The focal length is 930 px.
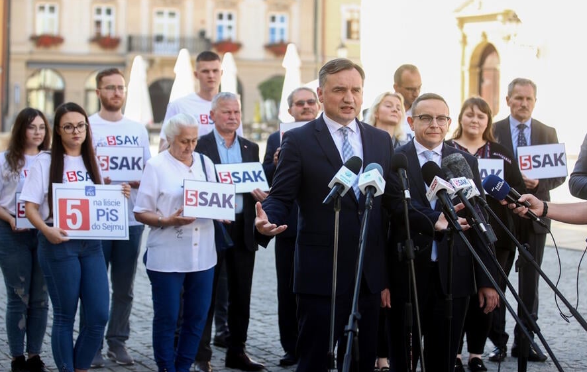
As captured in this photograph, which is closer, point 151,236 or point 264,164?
point 151,236

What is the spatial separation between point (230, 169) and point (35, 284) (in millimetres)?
1903

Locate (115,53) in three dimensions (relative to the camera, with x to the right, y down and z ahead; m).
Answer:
(-11.32, -8.43, 59.48)

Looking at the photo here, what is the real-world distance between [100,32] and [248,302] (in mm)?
53523

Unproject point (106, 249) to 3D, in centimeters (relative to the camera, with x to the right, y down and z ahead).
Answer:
(-163, 56, 816)

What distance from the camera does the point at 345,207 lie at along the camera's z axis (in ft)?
17.8

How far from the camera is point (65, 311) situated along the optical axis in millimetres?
6928

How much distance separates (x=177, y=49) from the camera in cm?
5969

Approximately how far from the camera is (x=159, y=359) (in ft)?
23.4

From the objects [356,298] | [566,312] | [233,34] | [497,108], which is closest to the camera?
[356,298]

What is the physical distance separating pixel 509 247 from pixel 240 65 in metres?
53.8

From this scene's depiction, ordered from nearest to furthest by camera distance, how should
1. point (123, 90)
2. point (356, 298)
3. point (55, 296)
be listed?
point (356, 298) < point (55, 296) < point (123, 90)

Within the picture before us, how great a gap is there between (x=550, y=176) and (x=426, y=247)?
283 cm

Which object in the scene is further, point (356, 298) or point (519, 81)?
point (519, 81)

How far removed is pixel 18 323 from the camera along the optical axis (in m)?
7.79

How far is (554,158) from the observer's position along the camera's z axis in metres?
8.41

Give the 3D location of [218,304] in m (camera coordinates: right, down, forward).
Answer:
(-0.75, 1.18, 9.32)

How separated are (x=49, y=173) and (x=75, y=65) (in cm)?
5335

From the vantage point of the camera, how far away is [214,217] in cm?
725

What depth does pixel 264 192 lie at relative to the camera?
810cm

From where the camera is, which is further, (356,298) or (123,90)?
(123,90)

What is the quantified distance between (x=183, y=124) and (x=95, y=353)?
74.2 inches

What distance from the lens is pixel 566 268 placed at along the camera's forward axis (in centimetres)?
1315
